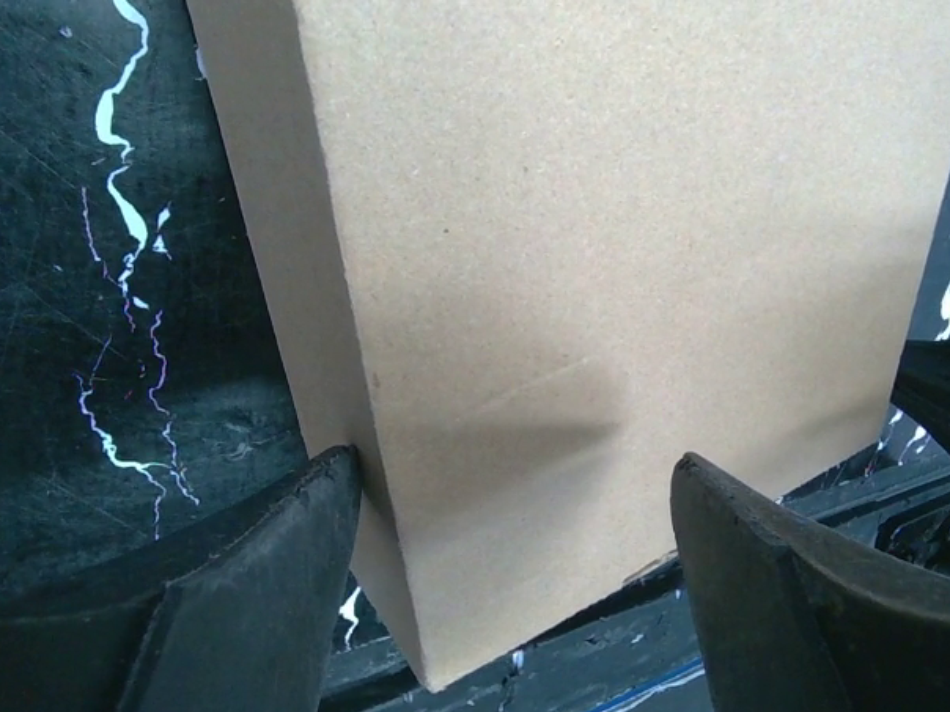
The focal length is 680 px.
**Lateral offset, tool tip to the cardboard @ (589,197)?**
0.6 inches to the right

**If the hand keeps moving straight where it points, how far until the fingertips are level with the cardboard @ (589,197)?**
1.0 inches

